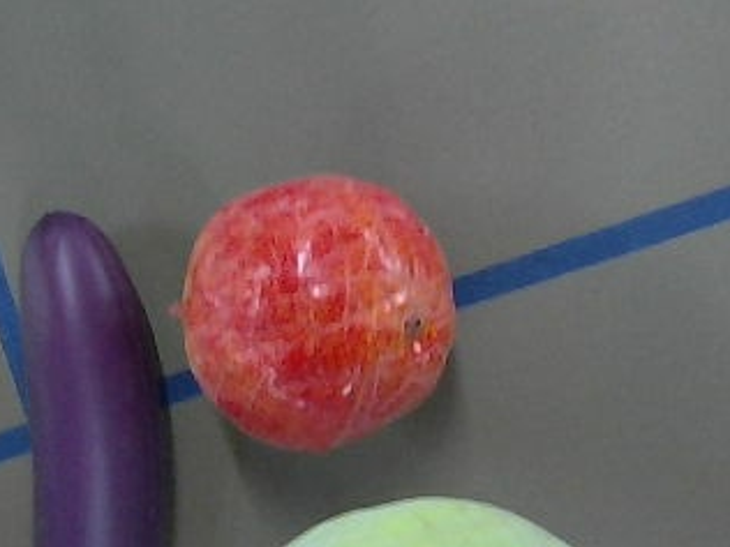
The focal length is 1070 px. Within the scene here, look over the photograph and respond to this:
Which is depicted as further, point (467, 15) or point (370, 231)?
point (467, 15)

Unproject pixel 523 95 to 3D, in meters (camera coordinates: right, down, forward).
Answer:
(0.050, -0.056, 0.336)

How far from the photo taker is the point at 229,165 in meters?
0.356

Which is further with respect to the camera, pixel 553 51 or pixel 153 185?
pixel 153 185

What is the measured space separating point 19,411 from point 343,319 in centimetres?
15.3

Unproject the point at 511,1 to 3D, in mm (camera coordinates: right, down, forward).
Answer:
(46, -86, 334)

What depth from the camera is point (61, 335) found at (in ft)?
1.102

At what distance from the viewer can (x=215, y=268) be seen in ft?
0.963

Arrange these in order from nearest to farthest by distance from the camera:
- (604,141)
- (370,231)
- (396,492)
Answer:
(370,231) → (604,141) → (396,492)

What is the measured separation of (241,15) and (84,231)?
8.8 cm

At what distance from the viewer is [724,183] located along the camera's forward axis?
327 millimetres

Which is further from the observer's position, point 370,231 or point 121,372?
point 121,372

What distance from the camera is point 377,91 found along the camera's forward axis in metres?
0.344

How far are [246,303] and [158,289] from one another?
0.284ft

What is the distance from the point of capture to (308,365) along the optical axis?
0.935 ft

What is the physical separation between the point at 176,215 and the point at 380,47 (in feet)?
0.293

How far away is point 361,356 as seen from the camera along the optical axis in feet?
0.936

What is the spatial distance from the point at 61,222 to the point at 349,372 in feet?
0.385

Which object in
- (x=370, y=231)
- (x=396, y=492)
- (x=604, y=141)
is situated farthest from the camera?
(x=396, y=492)

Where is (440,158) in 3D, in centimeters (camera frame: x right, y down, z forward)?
(2.4, -3.7, 34.2)

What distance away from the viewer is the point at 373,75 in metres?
0.344

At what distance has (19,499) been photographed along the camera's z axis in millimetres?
379

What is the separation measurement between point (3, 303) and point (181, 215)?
0.073 m
